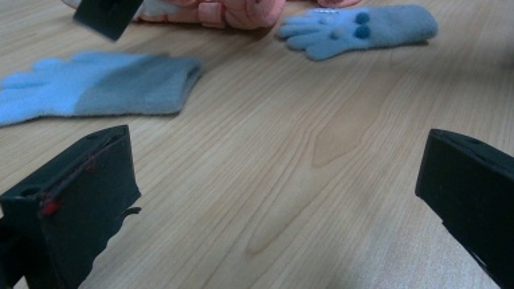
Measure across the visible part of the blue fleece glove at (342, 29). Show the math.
Physical size ≈ 13.1 cm
Opposite edges: (286, 40), (430, 13)
Size in the image = √((430 - 286)² + (40 - 13)²) = 147 px
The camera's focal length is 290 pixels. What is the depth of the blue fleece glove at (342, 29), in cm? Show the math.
Distance = focal length × physical size / size in the image = 290 × 13.1 / 147 = 25.8 cm
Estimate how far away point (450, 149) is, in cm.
7.4
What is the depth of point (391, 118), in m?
0.185
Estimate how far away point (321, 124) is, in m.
0.182
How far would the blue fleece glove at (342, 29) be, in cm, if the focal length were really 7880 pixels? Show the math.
Distance = focal length × physical size / size in the image = 7880 × 13.1 / 147 = 702.2 cm
